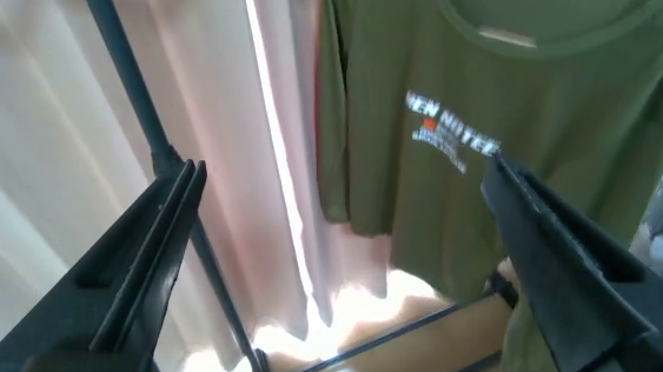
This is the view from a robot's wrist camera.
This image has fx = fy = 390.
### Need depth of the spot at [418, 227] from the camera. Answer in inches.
26.3in.

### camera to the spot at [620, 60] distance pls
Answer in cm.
35.4cm.

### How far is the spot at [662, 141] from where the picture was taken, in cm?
36.8cm.

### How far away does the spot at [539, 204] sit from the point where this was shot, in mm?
132mm.

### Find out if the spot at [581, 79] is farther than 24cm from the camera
Yes.

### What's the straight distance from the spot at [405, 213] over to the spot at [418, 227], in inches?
1.4in.

